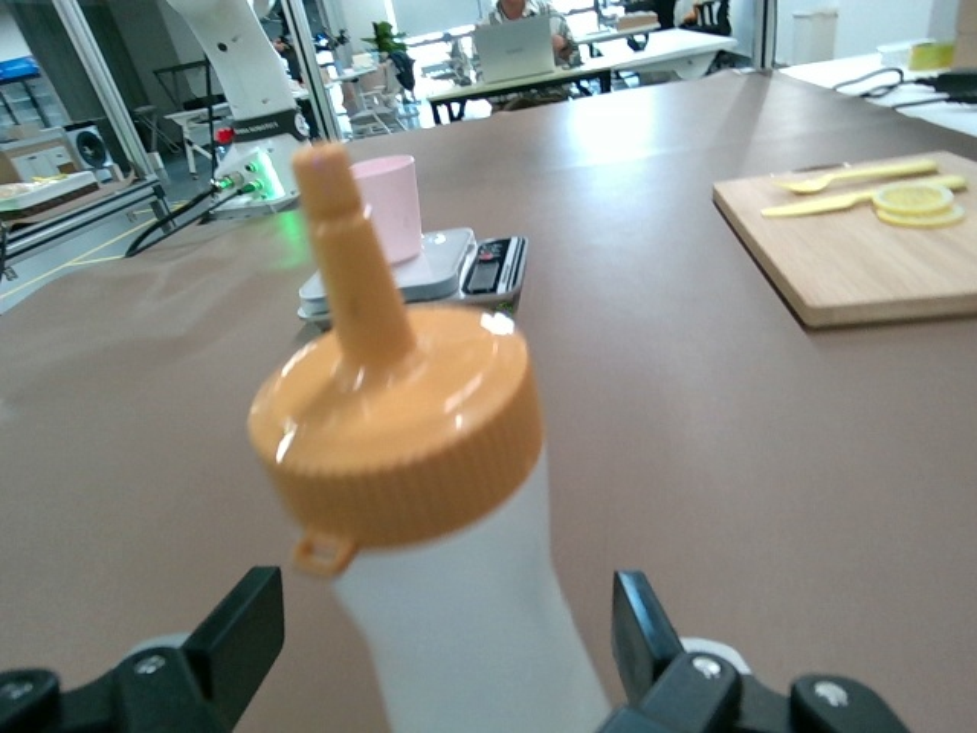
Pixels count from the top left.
Left/right offset of the bottle near (458, 613) with respect to the end effector, in cm? Reply in plain English. Best guess: 0.4 centimetres to the right.
